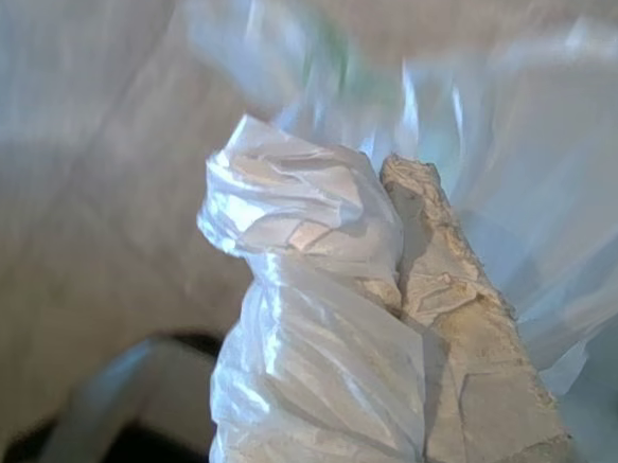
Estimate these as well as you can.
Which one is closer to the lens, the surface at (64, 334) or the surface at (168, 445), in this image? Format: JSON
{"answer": "surface at (168, 445)"}
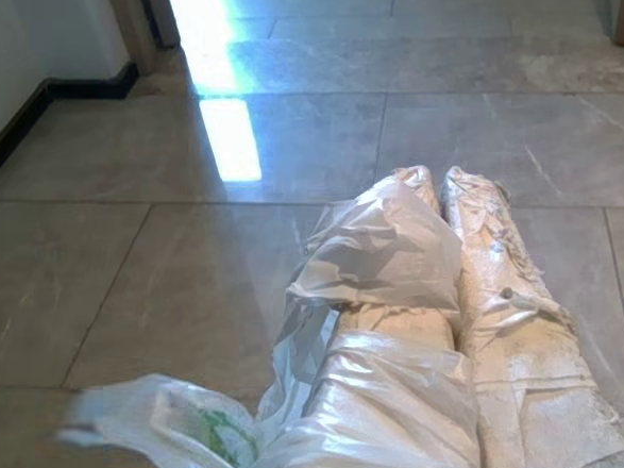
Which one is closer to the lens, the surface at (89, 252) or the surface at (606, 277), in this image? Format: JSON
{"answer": "surface at (606, 277)"}
